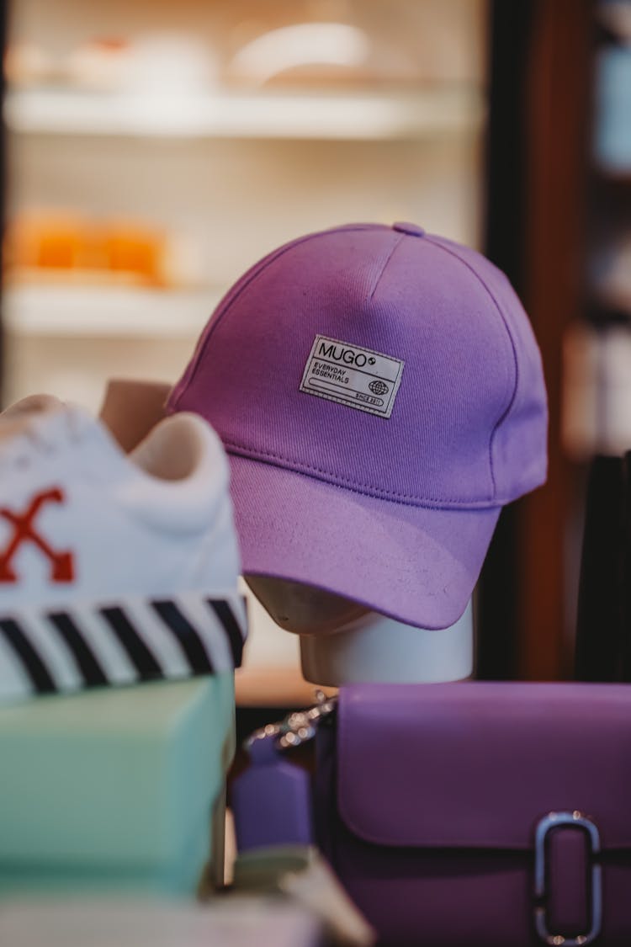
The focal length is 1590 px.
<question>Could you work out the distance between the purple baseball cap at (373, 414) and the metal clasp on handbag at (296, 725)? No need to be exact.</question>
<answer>0.19 metres.</answer>
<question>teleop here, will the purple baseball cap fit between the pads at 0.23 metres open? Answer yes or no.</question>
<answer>Yes.</answer>
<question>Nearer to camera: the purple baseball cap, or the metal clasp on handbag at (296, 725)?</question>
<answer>The metal clasp on handbag.</answer>
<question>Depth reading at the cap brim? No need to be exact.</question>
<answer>0.76 metres.</answer>
